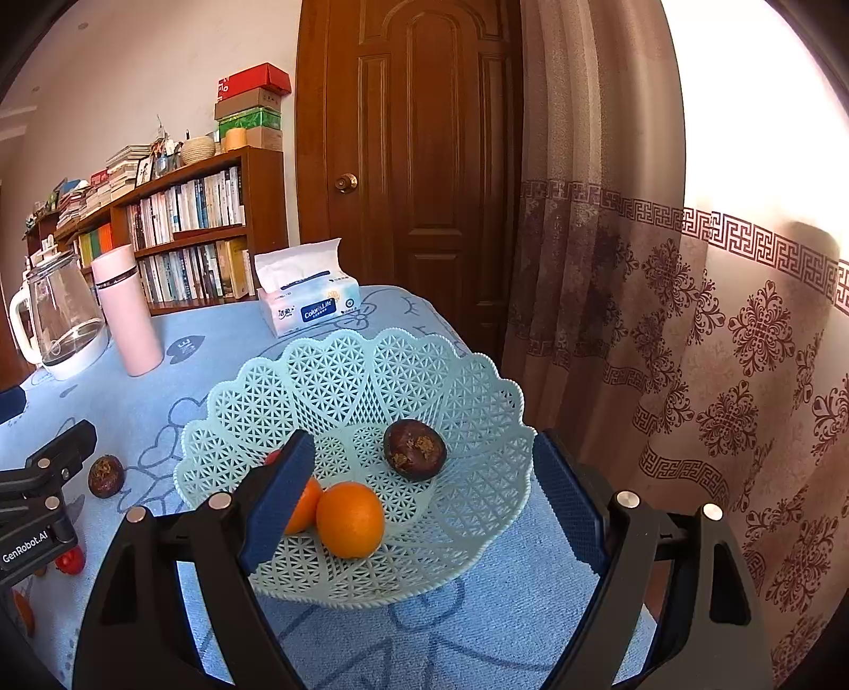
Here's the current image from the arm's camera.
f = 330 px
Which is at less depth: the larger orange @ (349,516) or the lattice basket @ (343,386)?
The larger orange

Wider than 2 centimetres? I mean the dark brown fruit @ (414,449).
Yes

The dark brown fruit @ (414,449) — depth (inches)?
8 inches

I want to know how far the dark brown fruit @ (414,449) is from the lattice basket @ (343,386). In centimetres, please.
10 centimetres

